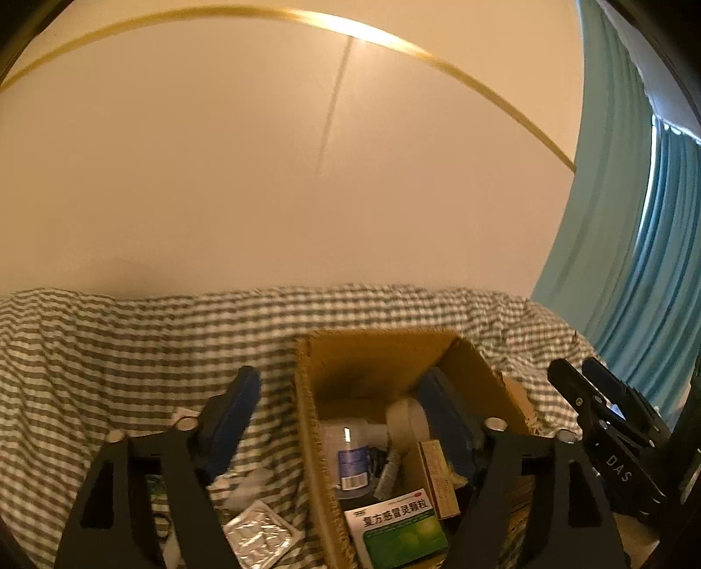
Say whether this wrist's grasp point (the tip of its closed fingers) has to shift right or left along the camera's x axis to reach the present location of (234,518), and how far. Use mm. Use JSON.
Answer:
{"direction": "left", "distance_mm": 116}

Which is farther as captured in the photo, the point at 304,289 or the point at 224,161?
the point at 304,289

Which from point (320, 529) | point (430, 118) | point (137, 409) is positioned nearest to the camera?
point (320, 529)

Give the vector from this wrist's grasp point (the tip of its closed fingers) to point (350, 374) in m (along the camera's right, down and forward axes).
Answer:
(0.013, 0.066, 0.220)

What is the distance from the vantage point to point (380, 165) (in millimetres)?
387

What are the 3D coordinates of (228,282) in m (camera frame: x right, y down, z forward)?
(-0.184, -0.028, 0.418)

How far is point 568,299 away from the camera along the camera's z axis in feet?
2.941

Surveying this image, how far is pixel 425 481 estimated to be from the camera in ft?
0.771

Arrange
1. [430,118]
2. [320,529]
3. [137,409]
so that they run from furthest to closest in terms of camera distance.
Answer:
1. [430,118]
2. [137,409]
3. [320,529]

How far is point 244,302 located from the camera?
378 millimetres

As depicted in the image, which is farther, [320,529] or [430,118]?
[430,118]

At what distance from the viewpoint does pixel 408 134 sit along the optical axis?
14.42 inches

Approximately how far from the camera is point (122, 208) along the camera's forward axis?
0.294 meters

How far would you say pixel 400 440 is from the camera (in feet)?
0.977

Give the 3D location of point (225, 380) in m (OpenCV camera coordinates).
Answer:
(-0.155, 0.110, 0.331)

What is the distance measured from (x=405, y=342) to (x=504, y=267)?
1.438 feet

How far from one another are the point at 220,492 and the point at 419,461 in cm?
24.2

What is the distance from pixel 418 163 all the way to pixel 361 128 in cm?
11.5

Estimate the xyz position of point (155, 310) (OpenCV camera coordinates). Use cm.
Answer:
(-27.8, 1.8, 33.6)

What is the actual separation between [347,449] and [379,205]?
0.360 metres

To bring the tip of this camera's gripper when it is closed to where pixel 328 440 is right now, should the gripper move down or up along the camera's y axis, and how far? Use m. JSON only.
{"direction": "down", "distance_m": 0.109}

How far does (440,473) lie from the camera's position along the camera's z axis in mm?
239

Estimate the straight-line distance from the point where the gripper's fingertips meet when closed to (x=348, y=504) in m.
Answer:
0.191

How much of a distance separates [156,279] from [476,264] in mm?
646

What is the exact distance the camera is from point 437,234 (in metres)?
0.485

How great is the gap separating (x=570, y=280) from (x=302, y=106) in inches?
46.60
